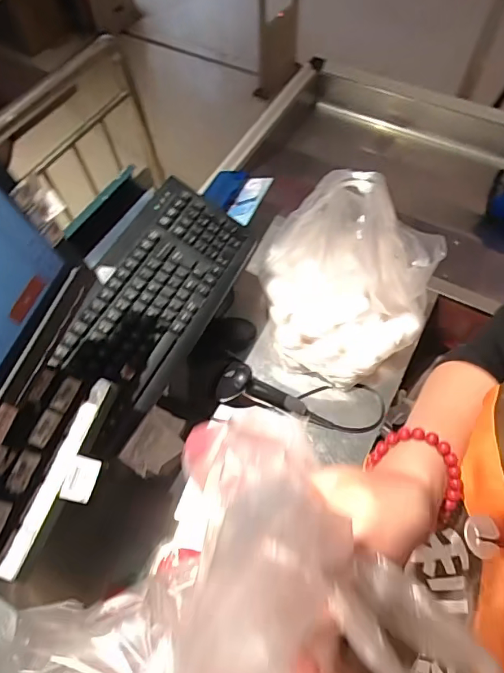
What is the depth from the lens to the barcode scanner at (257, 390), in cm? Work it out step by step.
Edges: (214, 392), (306, 407)
Actual size across the line of sight ~ 14.8 cm
Size in pixels = sqrt((306 - 214)**2 + (407 - 392)**2) = 93 px
Focal length ~ 450 px
Depth = focal length * actual size / size in pixels = 450 * 14.8 / 93 = 71.6 cm
